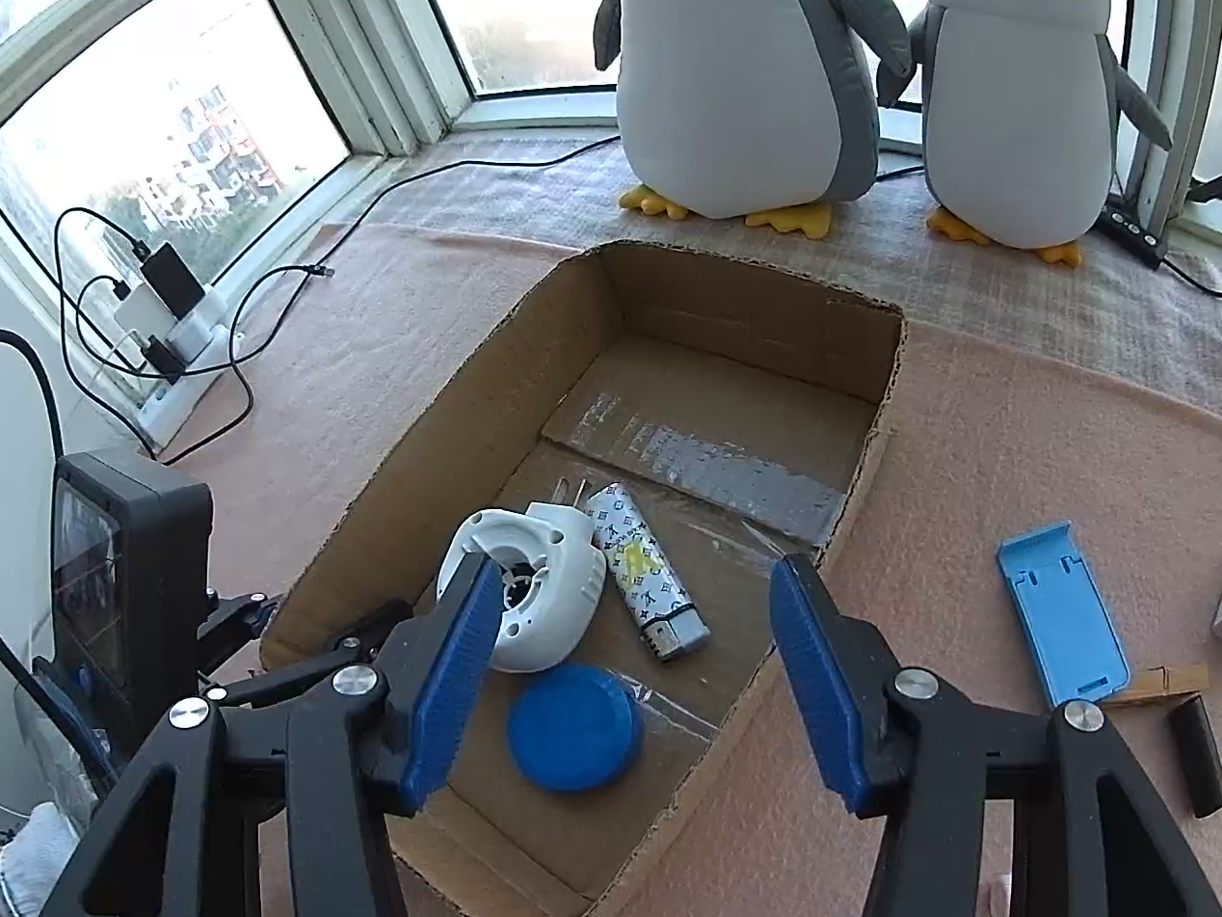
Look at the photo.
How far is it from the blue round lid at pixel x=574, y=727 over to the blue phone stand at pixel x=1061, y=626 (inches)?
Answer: 7.4 in.
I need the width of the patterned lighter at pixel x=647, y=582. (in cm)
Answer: 2.3 cm.
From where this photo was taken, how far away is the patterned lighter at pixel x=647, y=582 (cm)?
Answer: 22.9 cm.
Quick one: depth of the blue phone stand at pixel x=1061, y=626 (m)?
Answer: 0.174 m.
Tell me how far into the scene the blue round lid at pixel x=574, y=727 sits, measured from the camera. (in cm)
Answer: 19.2 cm.
